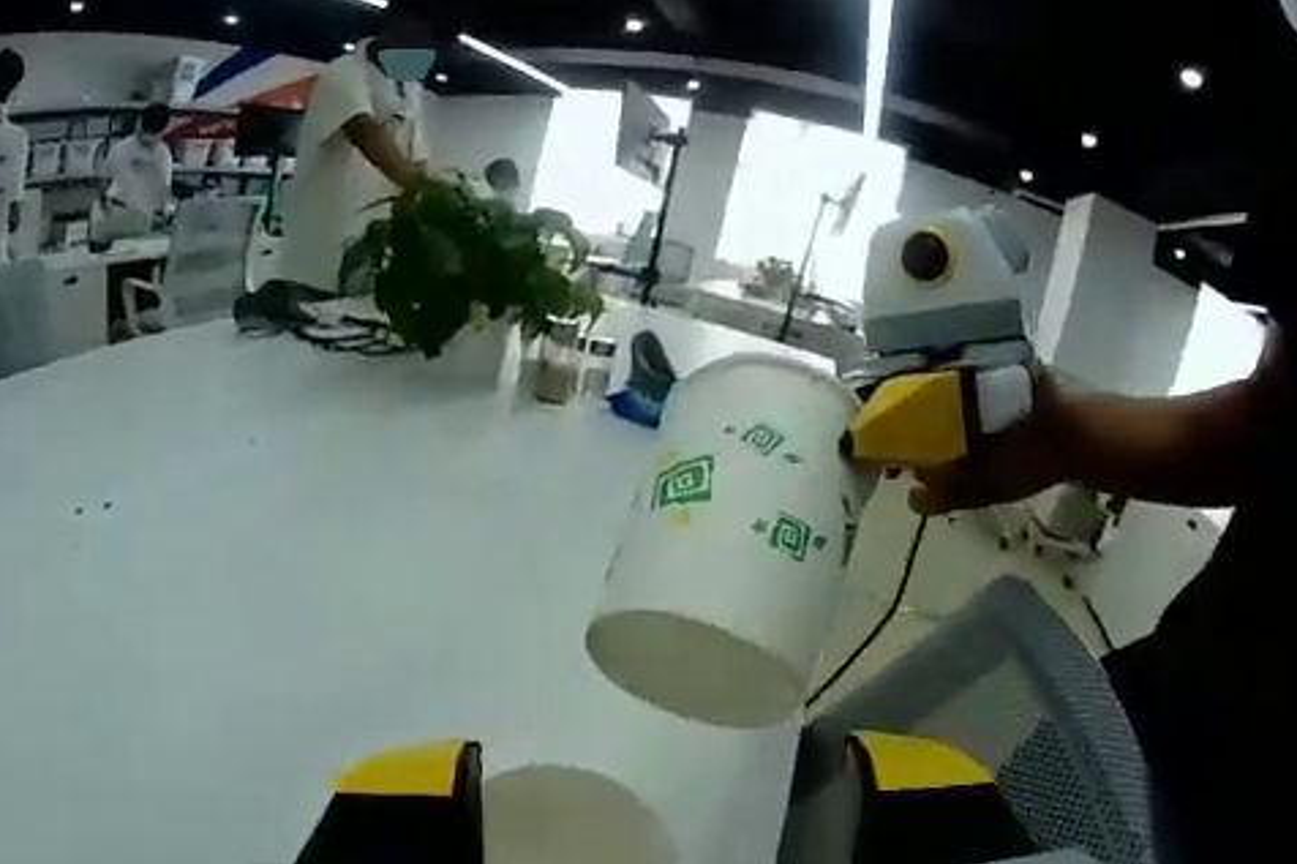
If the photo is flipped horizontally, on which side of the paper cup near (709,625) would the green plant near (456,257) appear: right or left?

right

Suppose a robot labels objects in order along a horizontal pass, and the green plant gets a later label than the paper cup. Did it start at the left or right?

right

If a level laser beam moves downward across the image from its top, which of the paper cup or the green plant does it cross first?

the green plant

